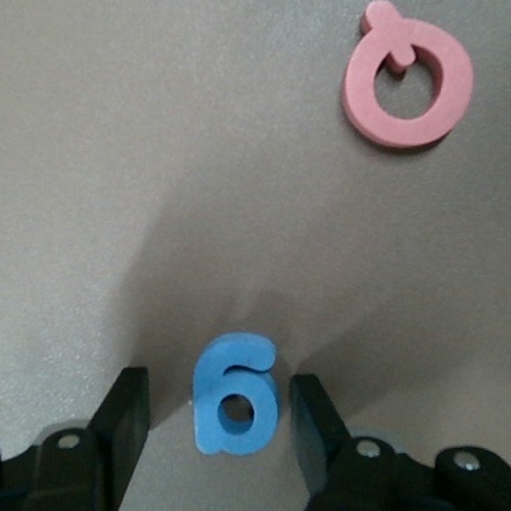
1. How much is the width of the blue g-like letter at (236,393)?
about 2.4 centimeters
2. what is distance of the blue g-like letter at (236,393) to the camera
about 14.7 centimeters
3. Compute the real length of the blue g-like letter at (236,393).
about 3.4 centimeters
